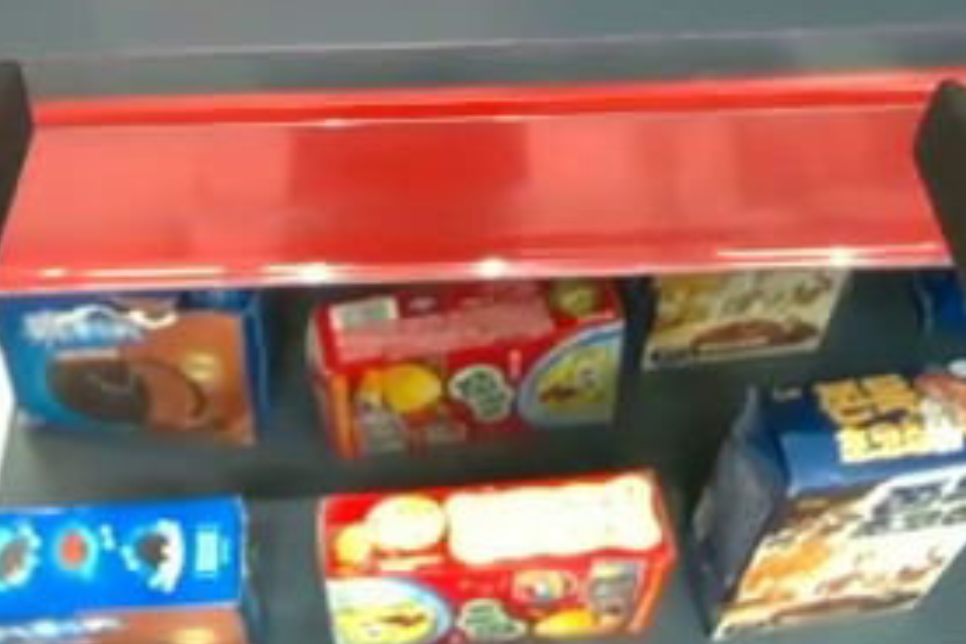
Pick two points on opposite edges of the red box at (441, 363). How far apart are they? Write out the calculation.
Physical size ≈ 14.5 cm
Endpoints: (316, 380), (621, 340)
Size in the image = sqrt((621 - 316)^2 + (380 - 340)^2) = 308 px
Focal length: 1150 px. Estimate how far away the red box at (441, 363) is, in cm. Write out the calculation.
Distance = focal length * physical size / size in the image = 1150 * 14.5 / 308 = 54.1 cm
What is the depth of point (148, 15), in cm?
23.3
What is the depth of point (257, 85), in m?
0.23
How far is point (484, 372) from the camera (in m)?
0.55
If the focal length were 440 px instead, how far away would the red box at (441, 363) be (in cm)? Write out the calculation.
Distance = focal length * physical size / size in the image = 440 * 14.5 / 308 = 20.7 cm
